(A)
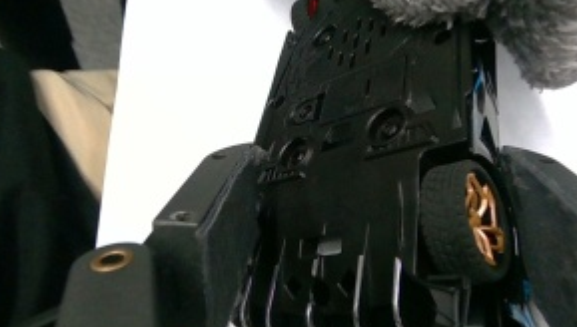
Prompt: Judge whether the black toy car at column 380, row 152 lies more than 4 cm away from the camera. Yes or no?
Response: Yes.

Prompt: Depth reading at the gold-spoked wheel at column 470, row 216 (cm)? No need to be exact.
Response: 7 cm.

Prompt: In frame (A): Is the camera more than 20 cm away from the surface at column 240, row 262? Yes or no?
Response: No.

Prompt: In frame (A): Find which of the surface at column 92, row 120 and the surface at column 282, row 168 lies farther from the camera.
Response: The surface at column 92, row 120.

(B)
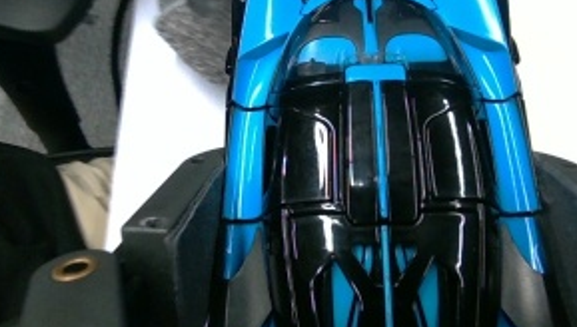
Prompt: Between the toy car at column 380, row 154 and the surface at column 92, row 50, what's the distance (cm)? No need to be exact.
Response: 138 cm.

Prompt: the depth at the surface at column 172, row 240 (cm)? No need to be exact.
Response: 7 cm.

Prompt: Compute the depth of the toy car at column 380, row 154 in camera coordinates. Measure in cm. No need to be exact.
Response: 7 cm.

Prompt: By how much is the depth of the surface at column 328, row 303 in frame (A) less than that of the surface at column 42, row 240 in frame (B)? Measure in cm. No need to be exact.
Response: 33 cm.

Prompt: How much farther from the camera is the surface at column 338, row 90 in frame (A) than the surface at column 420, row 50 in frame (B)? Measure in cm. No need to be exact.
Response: 2 cm.

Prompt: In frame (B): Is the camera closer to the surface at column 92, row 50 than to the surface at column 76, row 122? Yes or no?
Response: No.

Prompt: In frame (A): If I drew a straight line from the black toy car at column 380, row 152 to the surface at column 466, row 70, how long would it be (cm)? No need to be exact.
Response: 2 cm.

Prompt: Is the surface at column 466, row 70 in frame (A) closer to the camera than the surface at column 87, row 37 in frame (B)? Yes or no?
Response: Yes.

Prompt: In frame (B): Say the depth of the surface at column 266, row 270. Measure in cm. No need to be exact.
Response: 8 cm.

